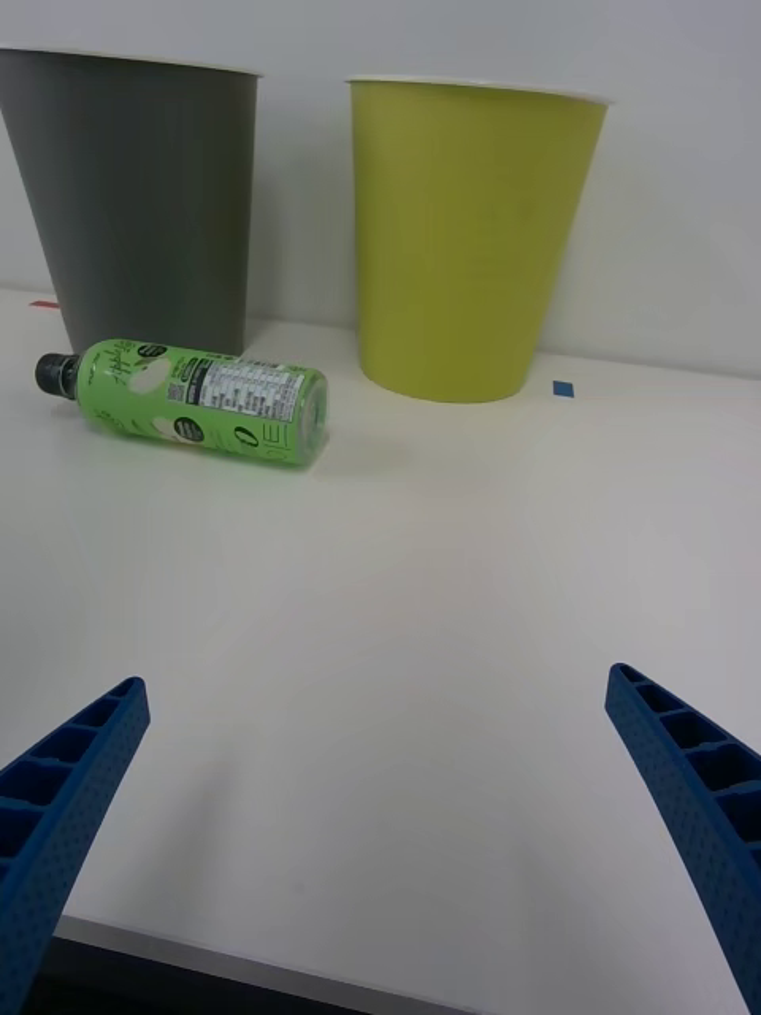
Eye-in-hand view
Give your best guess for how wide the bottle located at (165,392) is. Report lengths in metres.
0.061 m
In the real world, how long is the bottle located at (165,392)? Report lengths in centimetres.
21.1 cm
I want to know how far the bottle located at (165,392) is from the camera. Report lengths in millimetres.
400 mm
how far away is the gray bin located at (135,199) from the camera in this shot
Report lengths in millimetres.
450 mm
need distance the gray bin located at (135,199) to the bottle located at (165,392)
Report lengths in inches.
6.4 in
